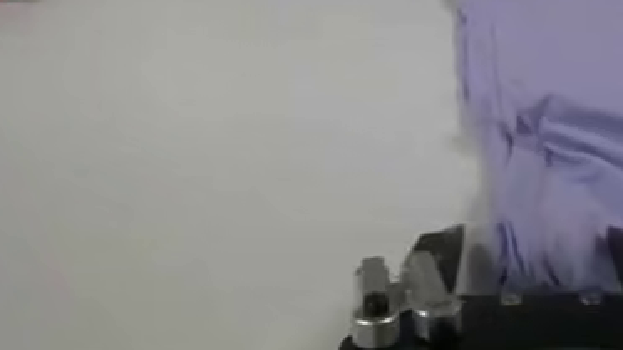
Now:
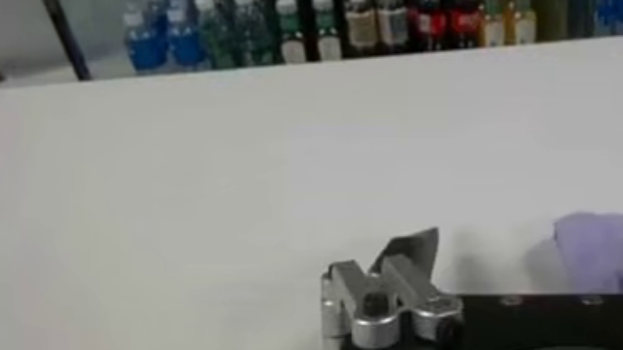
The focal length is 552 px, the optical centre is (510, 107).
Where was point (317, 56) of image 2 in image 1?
out of view
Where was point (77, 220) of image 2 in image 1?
out of view
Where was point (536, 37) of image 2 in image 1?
out of view
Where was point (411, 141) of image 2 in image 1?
out of view
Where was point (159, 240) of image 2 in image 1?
[236, 9]
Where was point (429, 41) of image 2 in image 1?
out of view
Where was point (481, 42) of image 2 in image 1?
out of view
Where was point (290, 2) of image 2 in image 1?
out of view
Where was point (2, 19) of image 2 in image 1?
out of view
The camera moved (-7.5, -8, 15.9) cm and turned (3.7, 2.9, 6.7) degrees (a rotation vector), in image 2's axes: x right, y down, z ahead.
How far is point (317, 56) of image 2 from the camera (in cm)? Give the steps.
Same point in image 1: out of view, so can't triangulate
Estimated depth ≈ 118.9 cm
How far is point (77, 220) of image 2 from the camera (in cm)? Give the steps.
Same point in image 1: out of view, so can't triangulate
Estimated depth ≈ 25.1 cm
